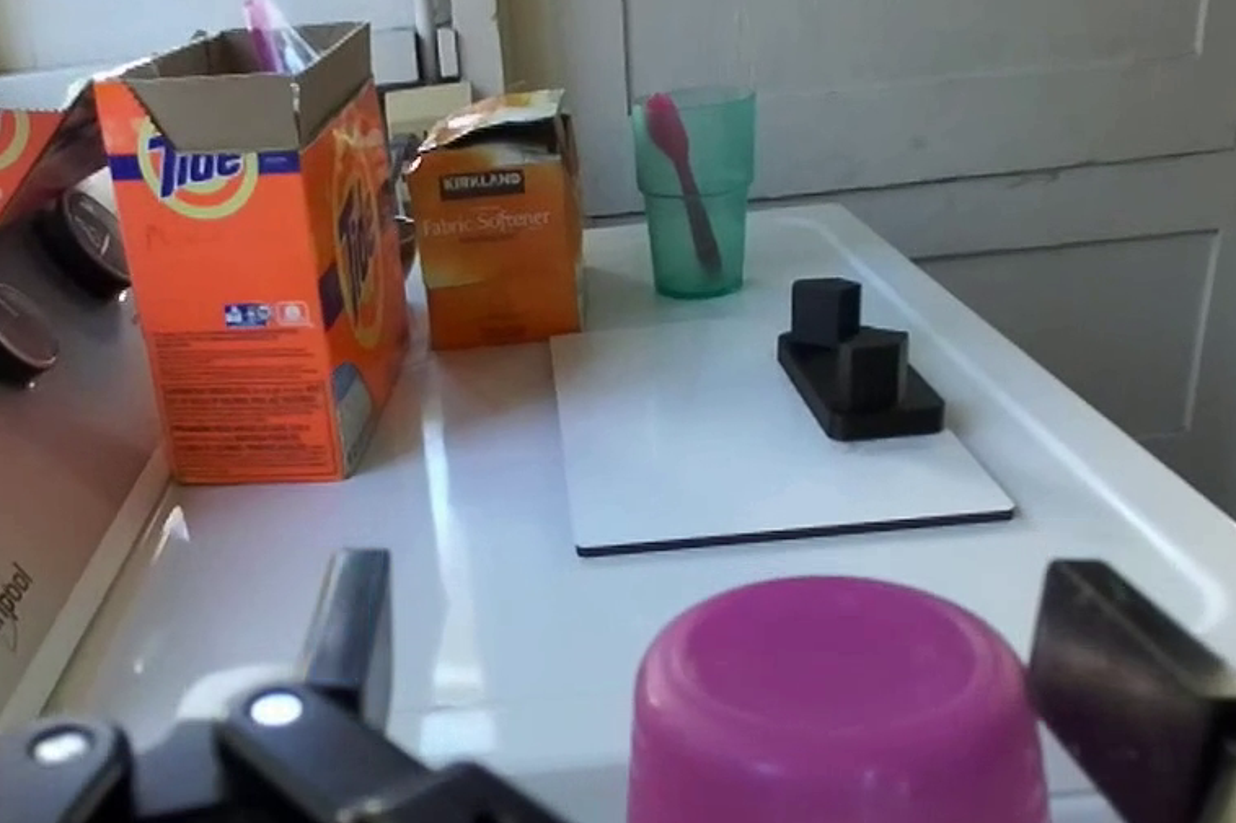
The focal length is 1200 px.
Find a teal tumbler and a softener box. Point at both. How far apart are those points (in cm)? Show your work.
Teal tumbler: at (728, 202), depth ≈ 86.1 cm
Softener box: at (498, 269), depth ≈ 80.8 cm
Offset across the image ≈ 17.5 cm
Depth offset = 86.1 - 80.8 = 5.3 cm
Total distance = sqrt(offset across the image^2 + depth offset^2) = sqrt(17.5^2 + 5.3^2) = 18.3 cm
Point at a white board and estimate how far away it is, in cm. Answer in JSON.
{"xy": [669, 447], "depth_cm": 63.8}
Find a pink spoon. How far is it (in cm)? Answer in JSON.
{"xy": [667, 132], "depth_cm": 83.5}
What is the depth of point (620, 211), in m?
1.283
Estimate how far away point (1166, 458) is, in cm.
142.3
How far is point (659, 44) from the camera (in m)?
1.214
